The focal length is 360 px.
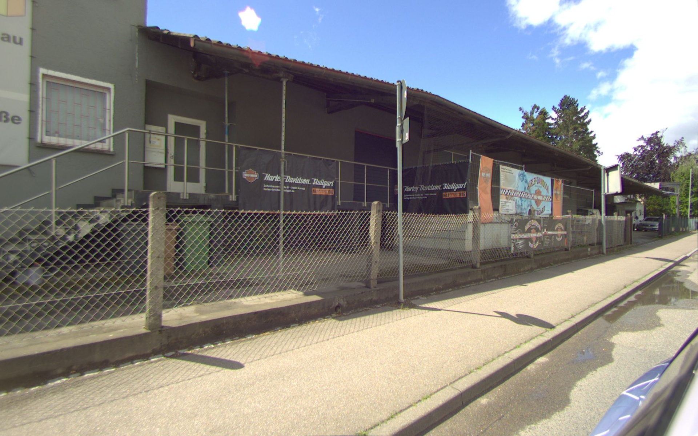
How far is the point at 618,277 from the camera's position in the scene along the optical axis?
8472 millimetres

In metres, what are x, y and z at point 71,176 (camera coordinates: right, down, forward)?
(-5.45, -0.71, 7.19)

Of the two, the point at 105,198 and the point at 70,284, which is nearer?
the point at 70,284

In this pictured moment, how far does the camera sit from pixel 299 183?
8802 mm

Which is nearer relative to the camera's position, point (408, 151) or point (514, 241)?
point (514, 241)

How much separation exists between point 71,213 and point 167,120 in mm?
2959

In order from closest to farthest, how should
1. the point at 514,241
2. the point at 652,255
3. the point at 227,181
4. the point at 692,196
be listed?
the point at 514,241
the point at 227,181
the point at 652,255
the point at 692,196

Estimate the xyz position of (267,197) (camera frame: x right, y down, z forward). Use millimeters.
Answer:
(-1758, -348, 8222)

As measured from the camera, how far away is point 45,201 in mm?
6893

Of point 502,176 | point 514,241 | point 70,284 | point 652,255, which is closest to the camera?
point 70,284

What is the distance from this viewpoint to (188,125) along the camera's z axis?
1070 centimetres

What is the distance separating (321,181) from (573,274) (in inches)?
255

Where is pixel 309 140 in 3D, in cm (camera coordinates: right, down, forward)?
(-105, -217, 1111)

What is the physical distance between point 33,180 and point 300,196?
205 inches

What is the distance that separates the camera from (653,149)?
207 feet

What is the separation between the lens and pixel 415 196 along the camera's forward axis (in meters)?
10.1

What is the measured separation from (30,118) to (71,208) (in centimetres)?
175

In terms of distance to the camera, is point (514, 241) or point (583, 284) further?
point (514, 241)

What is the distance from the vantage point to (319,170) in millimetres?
9200

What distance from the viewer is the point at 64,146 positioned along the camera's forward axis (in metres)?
7.09

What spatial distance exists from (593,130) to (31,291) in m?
73.6

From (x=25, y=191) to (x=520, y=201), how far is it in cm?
1238

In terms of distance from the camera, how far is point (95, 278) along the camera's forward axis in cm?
610
